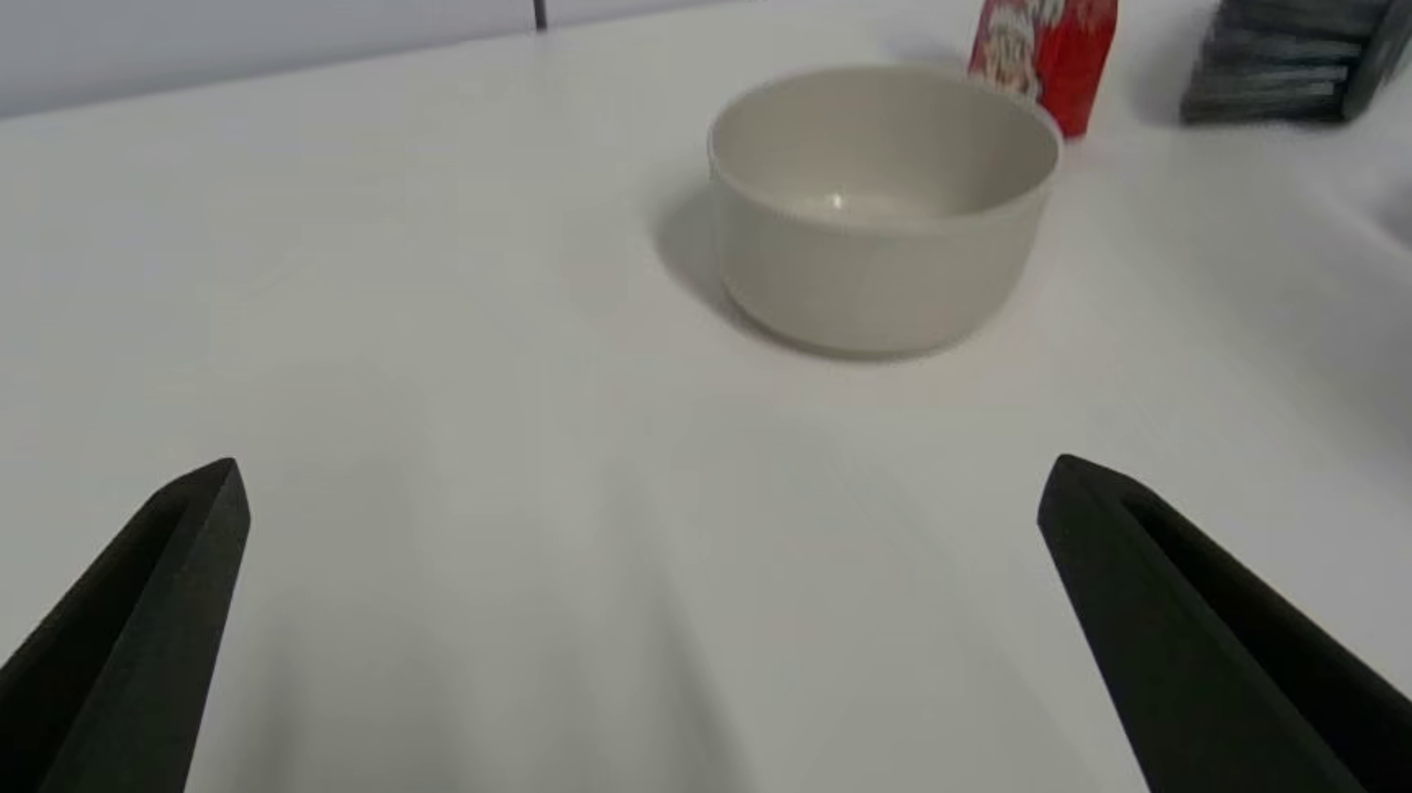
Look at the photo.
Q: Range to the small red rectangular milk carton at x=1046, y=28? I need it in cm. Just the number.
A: 41.3
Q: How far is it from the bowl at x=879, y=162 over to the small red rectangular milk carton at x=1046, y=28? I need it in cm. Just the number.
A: 9.0
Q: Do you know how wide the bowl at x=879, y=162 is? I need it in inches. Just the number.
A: 3.9
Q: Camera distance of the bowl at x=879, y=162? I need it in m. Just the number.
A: 0.403
